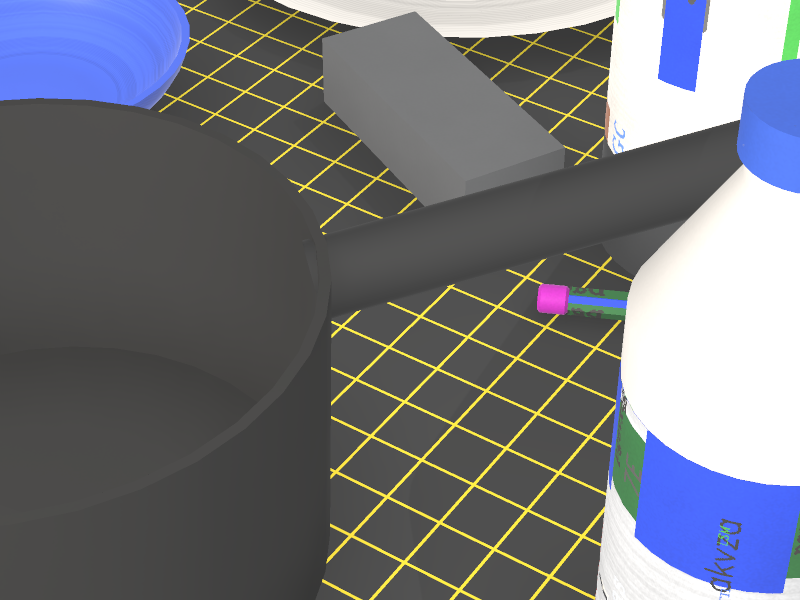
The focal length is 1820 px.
(1) Need depth of the block at (431, 111) from the camera. Give it in centimeters. Roughly is fine.
Solution: 64 cm
(2) How far is the point at (675, 593) away from the block at (431, 111) (centimeters)? Roughly is fine.
Solution: 27 cm
(3) camera distance: the point at (573, 119) less than the point at (685, 118)? Return a boolean.
Solution: False
(4) How far is the point at (3, 366) from me, looking through this camera (centimeters)? Roughly is fine.
Solution: 58 cm
(5) The point at (675, 593) and the point at (15, 497): which of them is farther from the lens?
Solution: The point at (15, 497)
